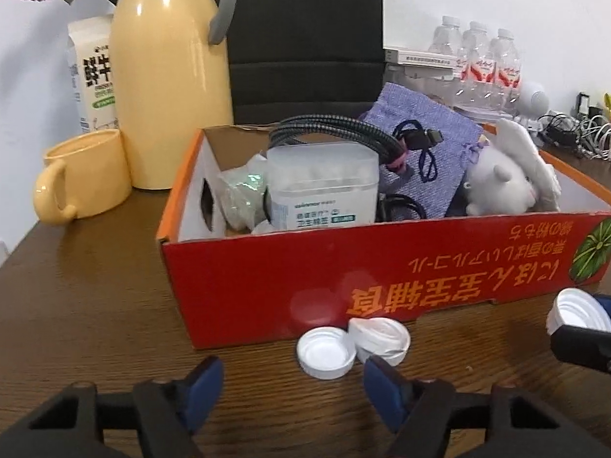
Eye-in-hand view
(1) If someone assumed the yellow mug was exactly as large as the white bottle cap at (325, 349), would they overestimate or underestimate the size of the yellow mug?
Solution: underestimate
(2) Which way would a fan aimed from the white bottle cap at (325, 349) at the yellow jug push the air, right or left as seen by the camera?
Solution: left
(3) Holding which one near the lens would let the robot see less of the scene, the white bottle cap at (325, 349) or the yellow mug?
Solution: the yellow mug
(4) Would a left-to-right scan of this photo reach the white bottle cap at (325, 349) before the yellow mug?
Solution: no
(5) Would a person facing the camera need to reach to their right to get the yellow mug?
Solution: yes
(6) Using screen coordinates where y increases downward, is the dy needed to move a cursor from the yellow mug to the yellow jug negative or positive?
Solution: negative
